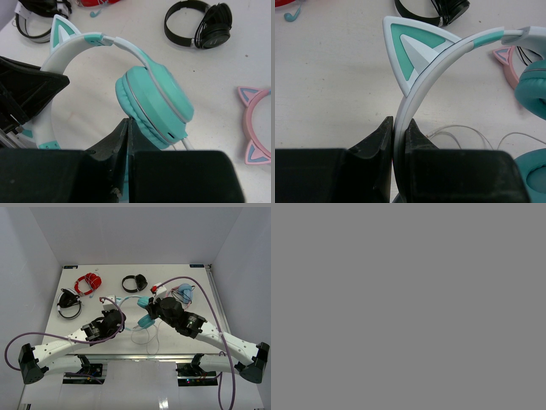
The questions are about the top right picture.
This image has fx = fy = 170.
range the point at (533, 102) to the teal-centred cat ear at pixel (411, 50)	11.1 centimeters.
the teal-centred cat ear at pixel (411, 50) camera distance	10.7 centimeters.
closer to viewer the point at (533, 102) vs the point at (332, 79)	The point at (533, 102).
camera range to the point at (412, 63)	10.8 centimeters.
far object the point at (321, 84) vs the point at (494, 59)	The point at (494, 59).
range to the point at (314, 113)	31.0 centimeters.
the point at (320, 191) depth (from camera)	3.1 centimeters.
